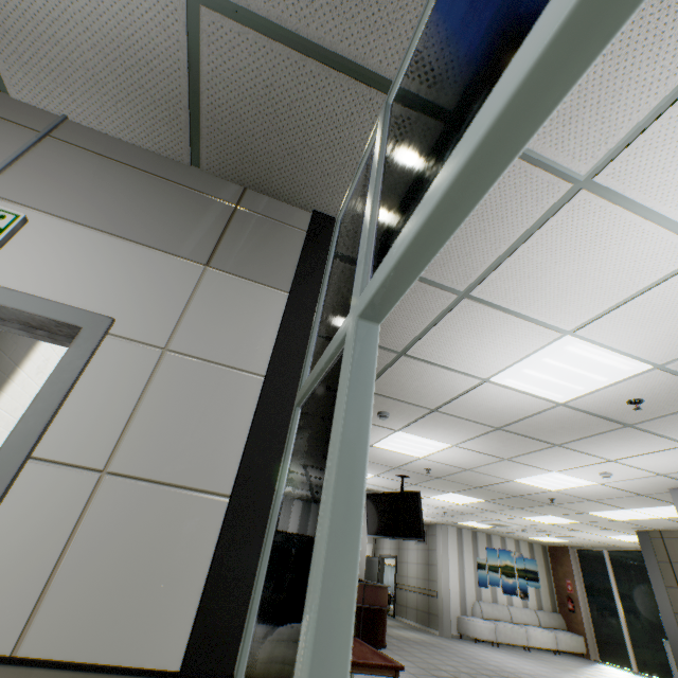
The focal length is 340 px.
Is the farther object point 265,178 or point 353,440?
point 265,178

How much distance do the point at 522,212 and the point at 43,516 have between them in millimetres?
2536

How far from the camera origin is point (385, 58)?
147cm

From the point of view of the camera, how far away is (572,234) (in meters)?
2.04

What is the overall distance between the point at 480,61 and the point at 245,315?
1.30m

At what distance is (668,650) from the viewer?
795cm

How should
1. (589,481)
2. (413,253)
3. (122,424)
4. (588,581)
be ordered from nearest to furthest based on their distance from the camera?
(413,253) < (122,424) < (589,481) < (588,581)

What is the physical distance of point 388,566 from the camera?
18.6 m

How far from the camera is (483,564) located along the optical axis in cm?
1270

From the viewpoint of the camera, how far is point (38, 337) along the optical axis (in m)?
1.42

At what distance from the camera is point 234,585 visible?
43.4 inches

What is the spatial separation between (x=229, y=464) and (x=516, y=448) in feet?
16.7

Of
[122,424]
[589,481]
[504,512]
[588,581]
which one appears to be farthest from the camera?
[588,581]

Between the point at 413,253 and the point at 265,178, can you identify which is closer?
the point at 413,253

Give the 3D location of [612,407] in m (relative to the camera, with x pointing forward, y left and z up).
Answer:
(3.71, -2.99, -0.75)

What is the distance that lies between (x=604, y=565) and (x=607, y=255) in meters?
15.1

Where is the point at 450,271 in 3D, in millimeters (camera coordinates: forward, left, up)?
(2416, -797, 479)

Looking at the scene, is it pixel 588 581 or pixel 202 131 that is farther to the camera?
pixel 588 581

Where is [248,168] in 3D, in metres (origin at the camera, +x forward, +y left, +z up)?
(1.98, 0.53, 0.99)

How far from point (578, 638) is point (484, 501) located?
8.27m

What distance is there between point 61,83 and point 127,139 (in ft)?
1.10

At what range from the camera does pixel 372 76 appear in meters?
1.54

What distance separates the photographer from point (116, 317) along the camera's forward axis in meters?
1.43
